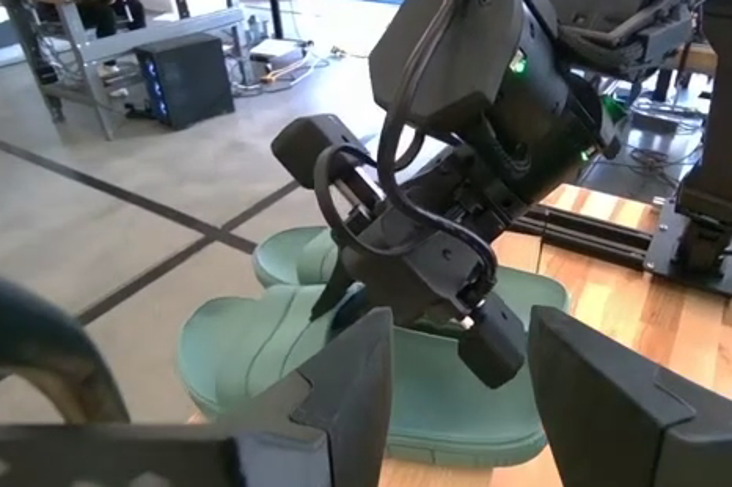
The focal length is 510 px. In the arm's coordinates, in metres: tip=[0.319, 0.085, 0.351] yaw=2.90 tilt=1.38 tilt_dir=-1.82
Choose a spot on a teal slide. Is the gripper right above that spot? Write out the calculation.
Teal slide: pixel (462, 424)
Where the gripper would land: below the image
Error right in the image: about 0.021 m
Error up in the image: about 0.118 m
Image right, in the arm's axes = (cos(yaw), sin(yaw)) = (cos(2.90), sin(2.90)) = (-0.971, 0.239)
Image up, in the arm's axes = (-sin(yaw), cos(yaw)) = (-0.239, -0.971)
Move = error right * image right + error up * image up = 0.021 * (-0.971, 0.239) + 0.118 * (-0.239, -0.971) = (-0.049, -0.110) m
Goal = tip + move = (0.319, 0.085) + (-0.049, -0.110) = (0.270, -0.025) m
Length of the move = sqrt((-0.049)^2 + (-0.110)^2) = 0.120 m
Lined up (within 0.02 m)? 0.120 >= 0.02, so no
